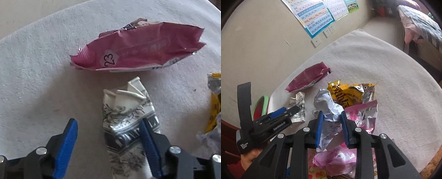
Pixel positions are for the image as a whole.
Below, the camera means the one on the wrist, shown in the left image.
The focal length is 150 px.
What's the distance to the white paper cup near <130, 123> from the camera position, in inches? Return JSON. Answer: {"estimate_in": 4.3}
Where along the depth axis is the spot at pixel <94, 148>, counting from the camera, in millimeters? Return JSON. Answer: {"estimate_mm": 138}
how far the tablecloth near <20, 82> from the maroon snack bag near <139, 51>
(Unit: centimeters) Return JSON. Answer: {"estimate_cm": 14.5}
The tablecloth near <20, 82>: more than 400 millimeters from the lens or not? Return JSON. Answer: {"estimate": false}
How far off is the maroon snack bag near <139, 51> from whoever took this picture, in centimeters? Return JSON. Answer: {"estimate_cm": 14.4}
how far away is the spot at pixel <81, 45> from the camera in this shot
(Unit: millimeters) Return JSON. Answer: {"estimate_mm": 188}
